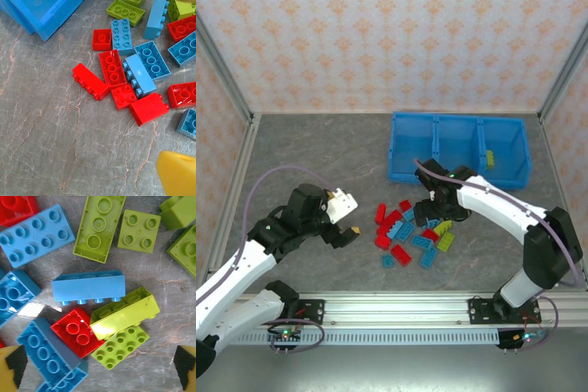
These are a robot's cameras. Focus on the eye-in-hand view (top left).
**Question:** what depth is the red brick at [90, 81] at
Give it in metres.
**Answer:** about 0.251 m

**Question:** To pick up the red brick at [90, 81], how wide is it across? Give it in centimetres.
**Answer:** about 2.5 cm

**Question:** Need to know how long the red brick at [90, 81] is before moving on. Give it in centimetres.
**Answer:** about 6.8 cm

